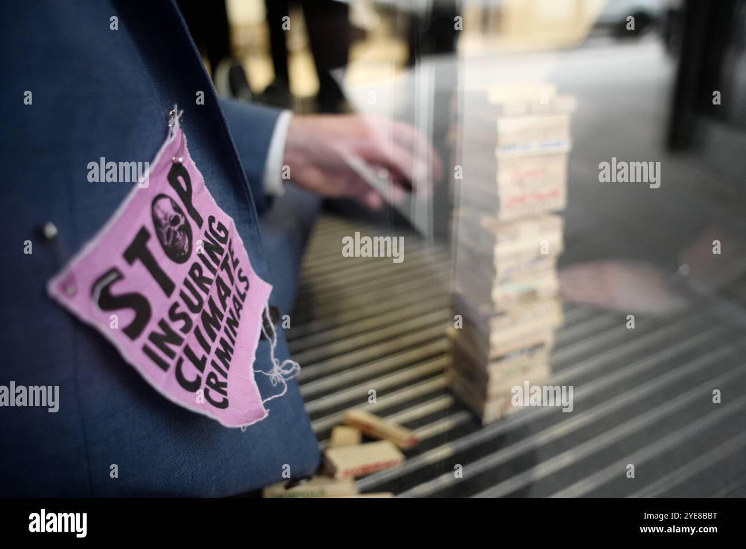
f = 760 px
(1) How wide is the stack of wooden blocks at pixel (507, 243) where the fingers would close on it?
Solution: approximately 82 millimetres
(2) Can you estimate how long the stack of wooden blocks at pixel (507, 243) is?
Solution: approximately 254 millimetres
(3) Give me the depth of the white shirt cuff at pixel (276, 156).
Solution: approximately 565 millimetres
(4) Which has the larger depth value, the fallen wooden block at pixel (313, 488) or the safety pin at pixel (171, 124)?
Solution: the fallen wooden block
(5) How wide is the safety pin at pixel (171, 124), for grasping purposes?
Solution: approximately 7 millimetres
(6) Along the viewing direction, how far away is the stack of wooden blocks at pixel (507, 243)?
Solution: approximately 563 millimetres
